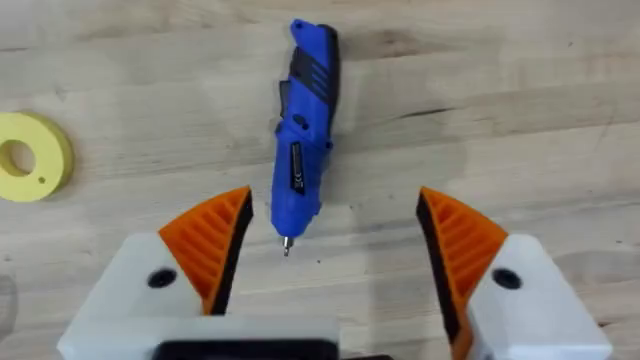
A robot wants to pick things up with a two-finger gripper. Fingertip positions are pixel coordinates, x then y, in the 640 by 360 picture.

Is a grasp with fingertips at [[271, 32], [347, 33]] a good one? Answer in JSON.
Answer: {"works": false, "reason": "off_balance"}

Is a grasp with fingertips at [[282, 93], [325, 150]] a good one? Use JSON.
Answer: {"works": false, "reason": "too_narrow"}

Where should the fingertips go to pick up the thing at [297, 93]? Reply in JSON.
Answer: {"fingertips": [[265, 128], [343, 136]]}

